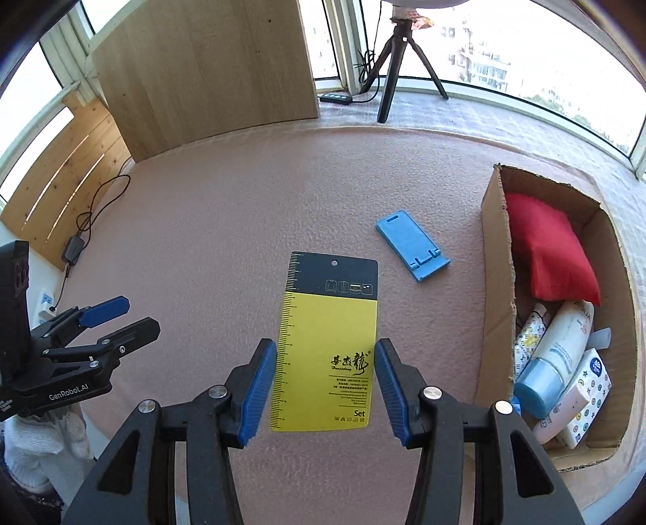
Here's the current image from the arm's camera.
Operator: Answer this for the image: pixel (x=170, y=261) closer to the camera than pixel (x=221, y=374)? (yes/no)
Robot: no
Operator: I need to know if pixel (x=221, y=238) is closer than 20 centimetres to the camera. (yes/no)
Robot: no
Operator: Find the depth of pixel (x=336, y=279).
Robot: 13.5 centimetres
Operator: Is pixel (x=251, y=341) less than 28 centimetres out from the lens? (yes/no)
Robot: yes
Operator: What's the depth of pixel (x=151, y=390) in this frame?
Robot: 21.0 centimetres
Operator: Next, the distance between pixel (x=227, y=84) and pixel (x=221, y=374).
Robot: 47.6 centimetres
